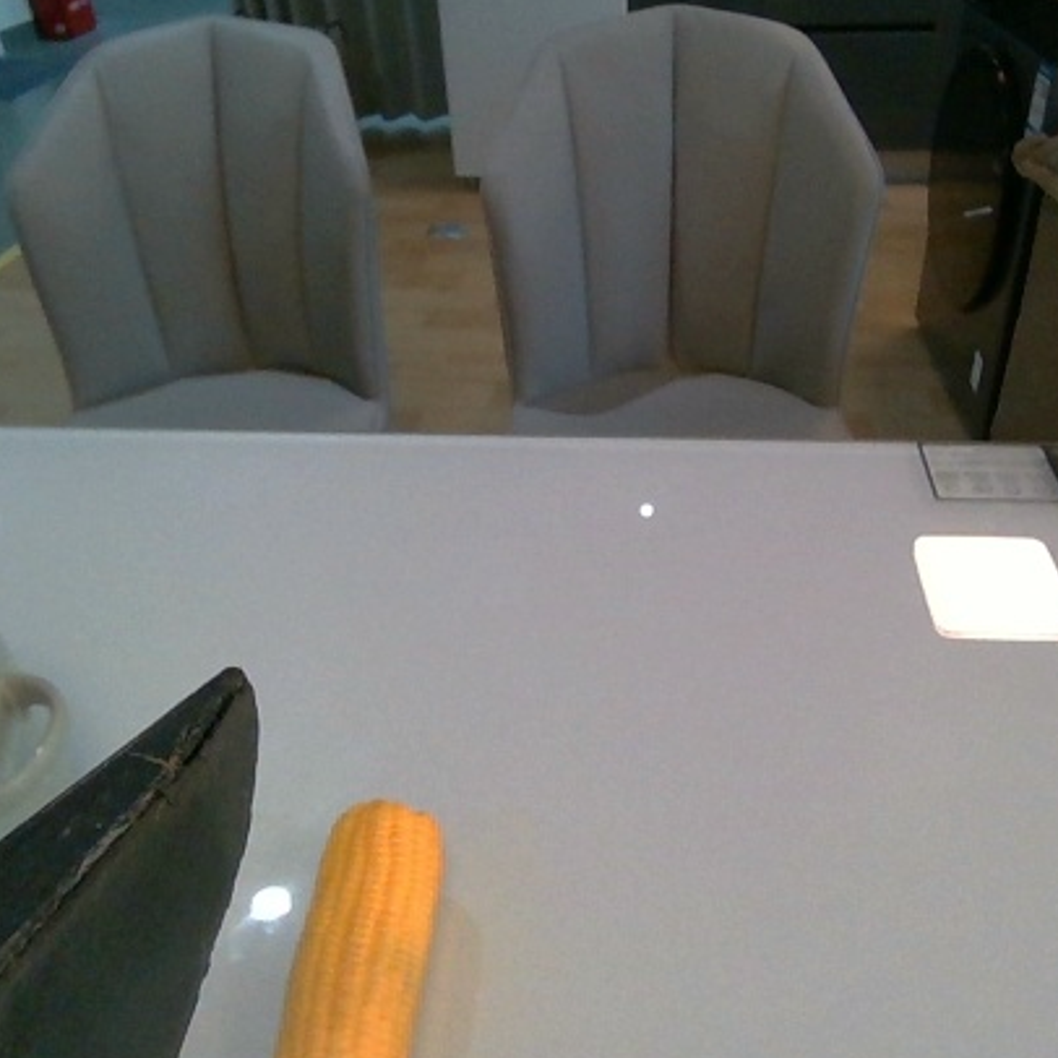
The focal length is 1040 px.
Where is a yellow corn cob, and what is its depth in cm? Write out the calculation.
Location: (355, 975)
Opposite edges: (301, 941), (424, 965)
Size in pixels = √((424 − 301)² + (965 − 941)²) = 125 px
Real size ≈ 4.8 cm
Distance from the camera = focal length × real size ÷ size in pixels = 1040 × 4.8 ÷ 125 = 39.9 cm
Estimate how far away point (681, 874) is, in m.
0.481
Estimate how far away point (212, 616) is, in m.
0.649
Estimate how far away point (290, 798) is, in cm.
51.4
